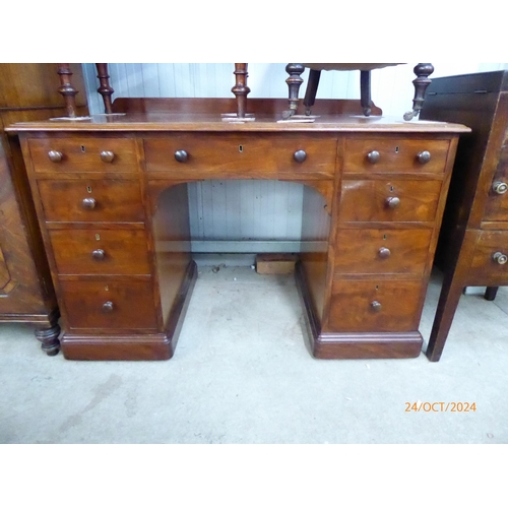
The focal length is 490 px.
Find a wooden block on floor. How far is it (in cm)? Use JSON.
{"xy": [275, 263], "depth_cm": 203.5}
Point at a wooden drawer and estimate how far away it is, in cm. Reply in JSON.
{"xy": [242, 155], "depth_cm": 131.4}
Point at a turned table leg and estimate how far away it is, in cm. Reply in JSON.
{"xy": [420, 88], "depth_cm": 138.9}
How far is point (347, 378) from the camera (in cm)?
146.4
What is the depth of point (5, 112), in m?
1.32
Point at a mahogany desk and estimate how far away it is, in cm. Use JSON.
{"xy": [150, 238], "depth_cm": 140.1}
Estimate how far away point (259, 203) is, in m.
2.02
